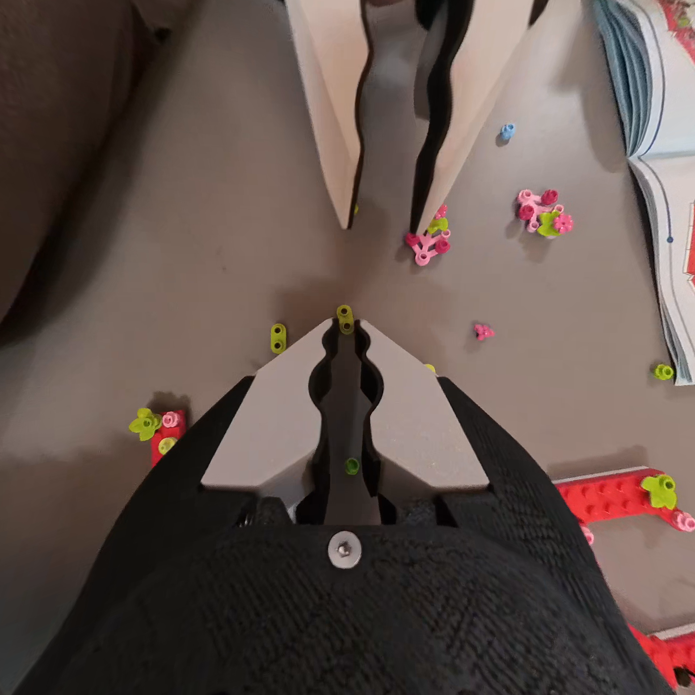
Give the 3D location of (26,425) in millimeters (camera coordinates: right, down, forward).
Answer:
(-170, 41, 154)

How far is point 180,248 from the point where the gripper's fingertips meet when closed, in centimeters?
10.4

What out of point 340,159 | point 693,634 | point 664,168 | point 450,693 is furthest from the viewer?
point 664,168

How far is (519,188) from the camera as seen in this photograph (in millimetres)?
162

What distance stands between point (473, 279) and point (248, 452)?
0.141m

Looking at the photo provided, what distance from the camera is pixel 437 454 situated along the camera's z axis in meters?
0.071

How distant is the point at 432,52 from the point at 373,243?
0.077 m

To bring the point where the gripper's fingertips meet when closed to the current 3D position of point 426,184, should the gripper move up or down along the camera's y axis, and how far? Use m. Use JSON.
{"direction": "up", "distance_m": 0.046}

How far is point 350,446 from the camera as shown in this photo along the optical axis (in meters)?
0.149

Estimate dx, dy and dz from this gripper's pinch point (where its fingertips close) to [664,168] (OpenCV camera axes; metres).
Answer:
(0.168, -0.081, 0.001)

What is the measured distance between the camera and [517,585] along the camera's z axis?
0.151 feet

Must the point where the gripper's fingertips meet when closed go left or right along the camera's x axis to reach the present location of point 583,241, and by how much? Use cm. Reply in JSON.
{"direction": "right", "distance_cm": 12.8}

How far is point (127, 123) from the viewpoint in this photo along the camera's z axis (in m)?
0.175

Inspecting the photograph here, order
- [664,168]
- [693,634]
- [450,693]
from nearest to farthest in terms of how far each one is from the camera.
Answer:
[450,693]
[693,634]
[664,168]

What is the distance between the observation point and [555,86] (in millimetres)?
169

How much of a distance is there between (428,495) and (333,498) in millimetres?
97

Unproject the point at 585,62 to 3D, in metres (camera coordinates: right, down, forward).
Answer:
(0.139, -0.166, 0.170)

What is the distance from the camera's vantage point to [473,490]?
0.064 meters

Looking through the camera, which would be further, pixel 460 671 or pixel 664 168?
pixel 664 168

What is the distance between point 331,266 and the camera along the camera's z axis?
0.527 ft

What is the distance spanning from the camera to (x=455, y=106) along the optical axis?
9.4cm

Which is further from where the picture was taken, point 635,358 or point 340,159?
point 635,358

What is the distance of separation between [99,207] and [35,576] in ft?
0.644

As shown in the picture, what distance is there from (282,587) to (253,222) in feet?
0.548

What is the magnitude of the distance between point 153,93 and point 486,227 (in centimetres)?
21.3

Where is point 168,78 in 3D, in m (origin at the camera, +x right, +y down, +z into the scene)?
(-0.109, -0.164, 0.178)

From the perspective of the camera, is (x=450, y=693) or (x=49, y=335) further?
(x=49, y=335)
